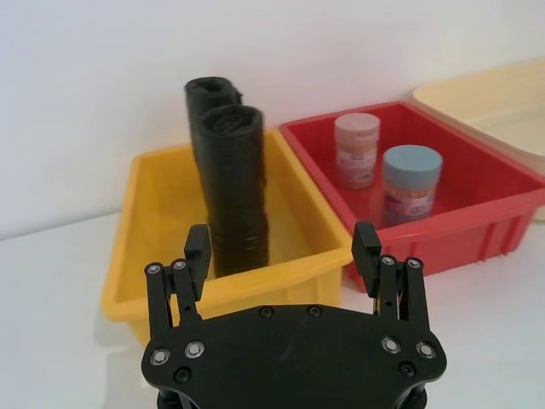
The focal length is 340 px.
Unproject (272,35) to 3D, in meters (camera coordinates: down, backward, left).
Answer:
(-0.198, -0.387, 0.000)

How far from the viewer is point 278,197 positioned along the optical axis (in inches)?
16.30

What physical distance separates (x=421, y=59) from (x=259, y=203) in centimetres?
37.8

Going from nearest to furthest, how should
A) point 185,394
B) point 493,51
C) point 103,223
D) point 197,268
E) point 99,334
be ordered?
point 185,394, point 197,268, point 99,334, point 103,223, point 493,51

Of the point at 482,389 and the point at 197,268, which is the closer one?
the point at 197,268

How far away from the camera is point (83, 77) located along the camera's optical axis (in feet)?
1.127

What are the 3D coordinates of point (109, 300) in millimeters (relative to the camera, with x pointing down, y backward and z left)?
(63, -222, 108)

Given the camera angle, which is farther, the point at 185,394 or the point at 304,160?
the point at 304,160

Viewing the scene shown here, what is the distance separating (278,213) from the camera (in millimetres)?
393

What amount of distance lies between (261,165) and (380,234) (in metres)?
0.102

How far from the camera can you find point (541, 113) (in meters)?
0.556

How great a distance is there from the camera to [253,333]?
0.107 m

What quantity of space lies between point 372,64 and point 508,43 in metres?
0.236

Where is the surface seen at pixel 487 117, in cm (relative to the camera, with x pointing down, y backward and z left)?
(-14.6, -54.5, -35.5)

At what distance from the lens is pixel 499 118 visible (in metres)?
0.549

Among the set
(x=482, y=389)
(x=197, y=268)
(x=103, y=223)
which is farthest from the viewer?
(x=103, y=223)

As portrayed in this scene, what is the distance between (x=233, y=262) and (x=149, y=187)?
18.9 cm

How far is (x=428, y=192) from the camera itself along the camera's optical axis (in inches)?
11.85

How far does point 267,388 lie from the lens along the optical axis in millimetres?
90

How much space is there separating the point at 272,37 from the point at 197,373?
38.2 cm

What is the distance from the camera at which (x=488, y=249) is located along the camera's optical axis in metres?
0.295

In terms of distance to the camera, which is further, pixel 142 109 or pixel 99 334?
pixel 142 109

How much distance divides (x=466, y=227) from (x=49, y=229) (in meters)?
0.457
